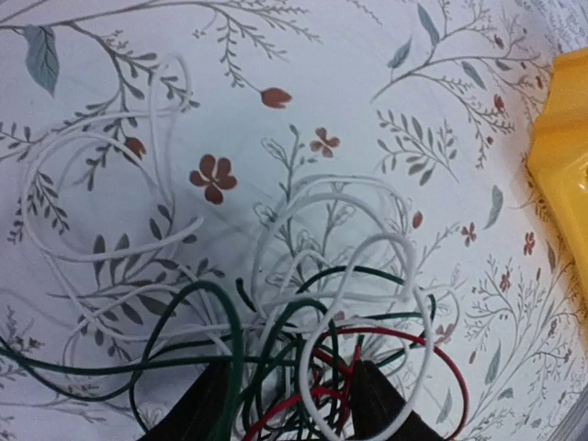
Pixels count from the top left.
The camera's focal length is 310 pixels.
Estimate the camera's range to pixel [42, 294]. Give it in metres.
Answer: approximately 0.090 metres
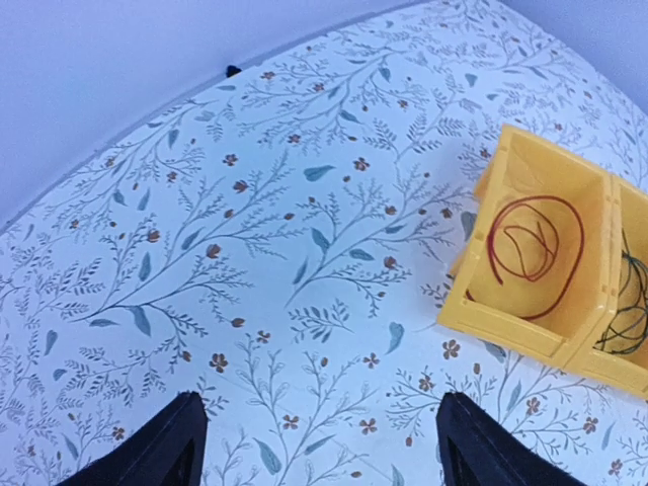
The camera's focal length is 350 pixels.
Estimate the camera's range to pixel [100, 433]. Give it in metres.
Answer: approximately 0.248 metres
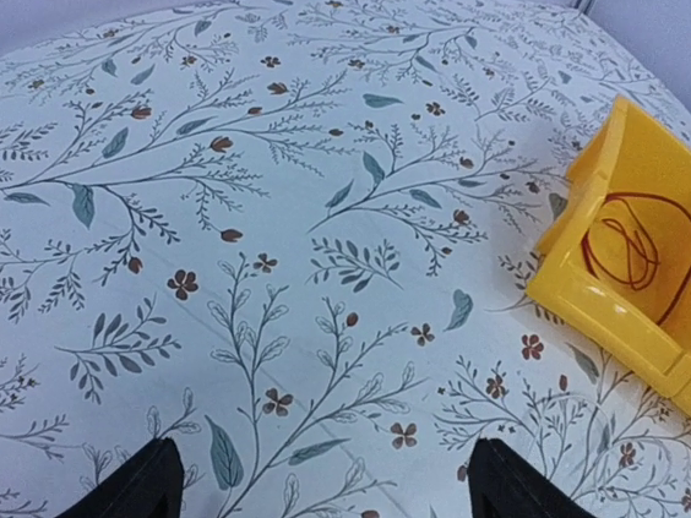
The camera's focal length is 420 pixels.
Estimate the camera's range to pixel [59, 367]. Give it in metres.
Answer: approximately 0.172 metres
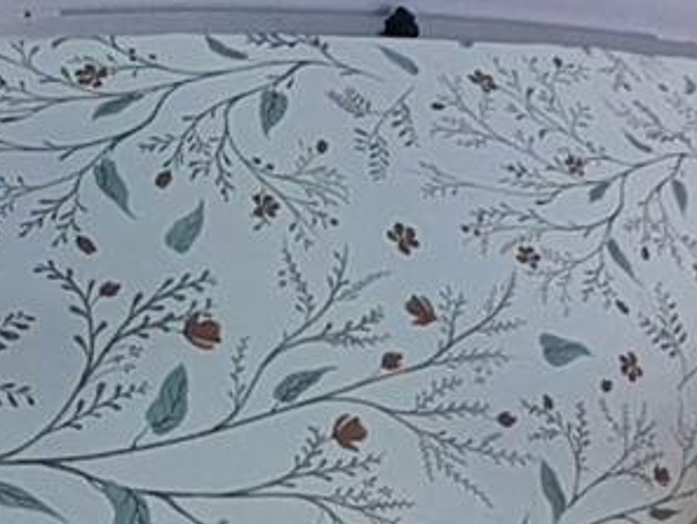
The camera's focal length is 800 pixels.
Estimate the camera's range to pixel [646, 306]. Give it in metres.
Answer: approximately 0.438 metres
